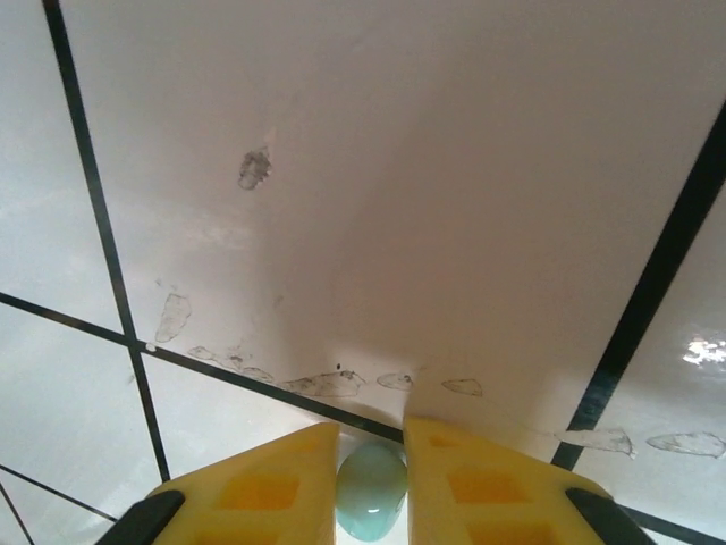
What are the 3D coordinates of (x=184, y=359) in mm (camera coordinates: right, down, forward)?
(-42, 20, 106)

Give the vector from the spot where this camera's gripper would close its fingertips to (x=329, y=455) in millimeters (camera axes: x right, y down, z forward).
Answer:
(-8, -4, -18)

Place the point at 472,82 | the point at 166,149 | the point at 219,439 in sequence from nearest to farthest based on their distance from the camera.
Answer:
the point at 472,82, the point at 166,149, the point at 219,439

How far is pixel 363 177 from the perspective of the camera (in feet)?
0.226

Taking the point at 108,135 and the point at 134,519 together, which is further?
the point at 108,135

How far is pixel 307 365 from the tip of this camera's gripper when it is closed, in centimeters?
2.1

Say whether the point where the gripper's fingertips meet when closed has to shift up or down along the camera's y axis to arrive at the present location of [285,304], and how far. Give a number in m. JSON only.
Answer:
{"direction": "up", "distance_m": 0.029}

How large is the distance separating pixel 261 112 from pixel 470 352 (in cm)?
5.2

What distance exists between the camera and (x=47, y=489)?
0.181 metres

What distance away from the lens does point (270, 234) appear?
0.080m

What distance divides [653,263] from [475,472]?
0.040 m

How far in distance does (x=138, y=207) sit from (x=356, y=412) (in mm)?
61

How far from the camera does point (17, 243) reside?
10.8 centimetres

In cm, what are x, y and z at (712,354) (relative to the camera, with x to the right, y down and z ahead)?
(5.0, 1.1, 6.3)

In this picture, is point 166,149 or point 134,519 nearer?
point 134,519

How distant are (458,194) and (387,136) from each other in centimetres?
1.3

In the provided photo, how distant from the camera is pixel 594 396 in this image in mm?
73

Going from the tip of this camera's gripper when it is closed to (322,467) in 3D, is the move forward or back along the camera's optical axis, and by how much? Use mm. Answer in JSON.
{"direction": "back", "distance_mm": 23}

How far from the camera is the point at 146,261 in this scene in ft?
0.311

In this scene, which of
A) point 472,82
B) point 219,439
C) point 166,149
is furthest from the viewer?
point 219,439

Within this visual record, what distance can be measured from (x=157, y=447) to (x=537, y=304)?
11.8 centimetres

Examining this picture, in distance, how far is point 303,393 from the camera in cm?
9.8

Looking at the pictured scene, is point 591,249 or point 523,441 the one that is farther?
point 523,441

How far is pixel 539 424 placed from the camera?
80mm

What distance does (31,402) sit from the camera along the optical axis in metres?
0.147

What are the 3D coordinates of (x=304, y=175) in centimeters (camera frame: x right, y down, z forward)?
(-0.9, -1.6, 7.2)

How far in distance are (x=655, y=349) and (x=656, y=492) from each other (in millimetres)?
31
